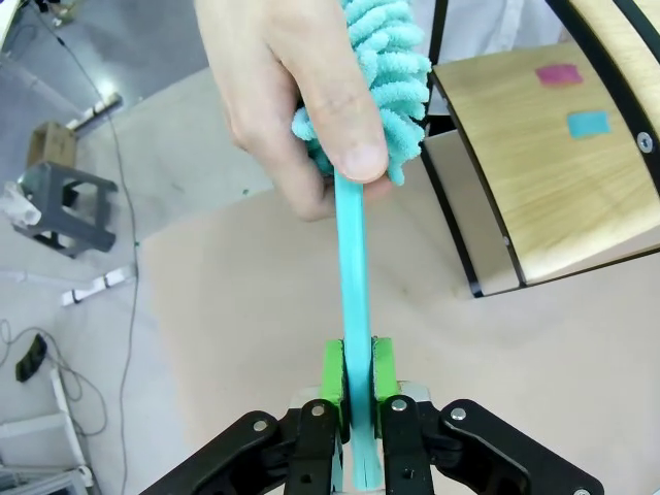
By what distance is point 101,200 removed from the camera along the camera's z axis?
148.6cm

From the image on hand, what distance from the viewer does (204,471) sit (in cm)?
8.1

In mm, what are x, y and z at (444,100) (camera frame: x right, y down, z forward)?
(94, -130, 291)

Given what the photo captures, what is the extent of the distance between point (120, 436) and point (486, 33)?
1.84 metres

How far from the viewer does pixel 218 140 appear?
1.55m

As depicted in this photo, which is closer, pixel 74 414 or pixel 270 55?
pixel 270 55

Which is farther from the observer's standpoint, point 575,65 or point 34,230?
point 34,230

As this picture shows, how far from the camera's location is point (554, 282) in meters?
0.40

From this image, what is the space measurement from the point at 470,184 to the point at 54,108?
2412mm

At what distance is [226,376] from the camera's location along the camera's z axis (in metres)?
0.43

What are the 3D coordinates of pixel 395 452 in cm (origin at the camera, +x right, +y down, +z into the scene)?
(1.5, 4.9, 8.3)

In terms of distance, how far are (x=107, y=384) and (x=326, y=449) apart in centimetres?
171.9

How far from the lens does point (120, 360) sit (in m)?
1.39

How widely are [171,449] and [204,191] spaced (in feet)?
3.62

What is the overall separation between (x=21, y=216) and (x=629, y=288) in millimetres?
1711

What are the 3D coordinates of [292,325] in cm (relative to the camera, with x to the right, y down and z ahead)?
(-4.9, 8.4, 43.5)

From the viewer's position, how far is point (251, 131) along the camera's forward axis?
0.427ft

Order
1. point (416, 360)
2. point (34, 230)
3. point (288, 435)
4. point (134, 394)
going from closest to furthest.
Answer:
point (288, 435) < point (416, 360) < point (34, 230) < point (134, 394)

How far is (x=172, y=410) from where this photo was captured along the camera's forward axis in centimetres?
132.3

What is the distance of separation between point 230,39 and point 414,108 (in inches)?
2.94

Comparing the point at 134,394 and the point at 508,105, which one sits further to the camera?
the point at 134,394

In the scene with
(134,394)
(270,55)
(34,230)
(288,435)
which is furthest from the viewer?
(134,394)

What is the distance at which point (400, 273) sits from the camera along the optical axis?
428 millimetres
